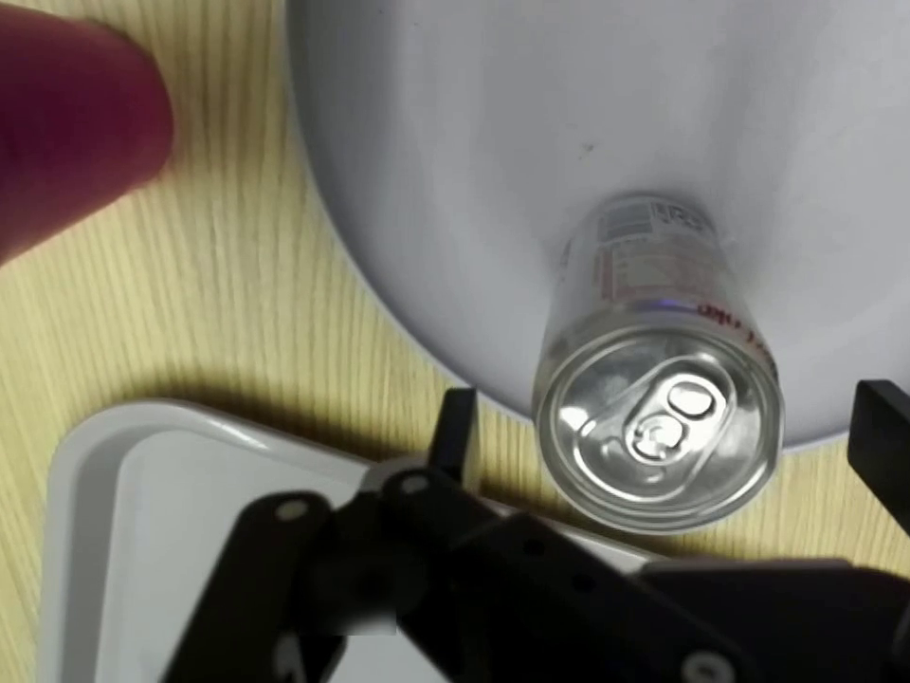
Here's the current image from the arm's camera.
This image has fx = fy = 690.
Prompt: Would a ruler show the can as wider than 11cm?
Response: No

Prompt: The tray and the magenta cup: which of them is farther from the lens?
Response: The tray

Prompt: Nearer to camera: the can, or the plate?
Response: The can

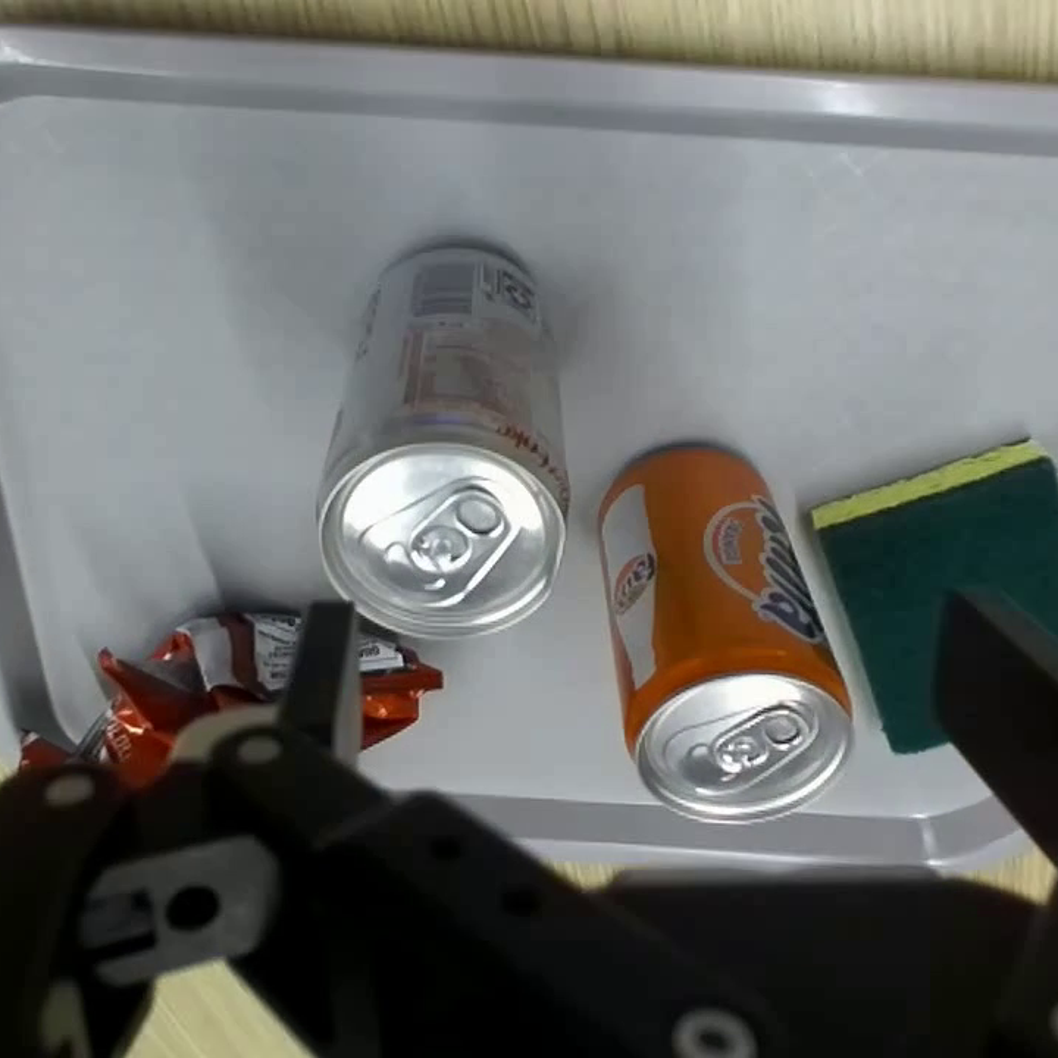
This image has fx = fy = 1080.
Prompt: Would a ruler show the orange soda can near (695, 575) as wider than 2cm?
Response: Yes

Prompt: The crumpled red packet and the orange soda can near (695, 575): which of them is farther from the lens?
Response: The crumpled red packet

